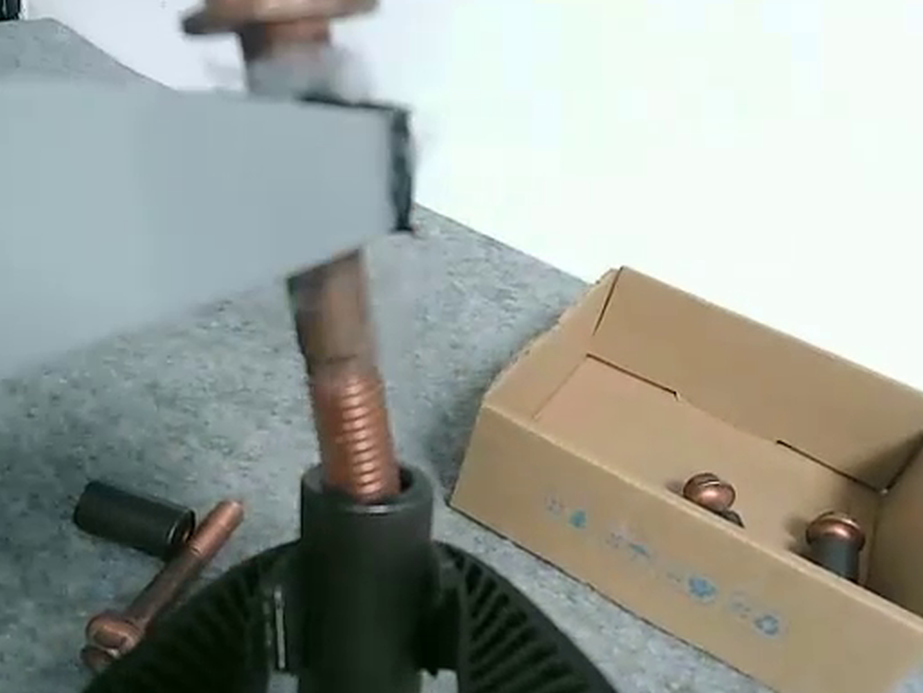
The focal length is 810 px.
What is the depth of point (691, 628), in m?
0.268
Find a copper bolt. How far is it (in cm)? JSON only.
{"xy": [112, 632], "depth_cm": 22.3}
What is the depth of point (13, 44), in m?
0.601
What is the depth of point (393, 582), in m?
0.113
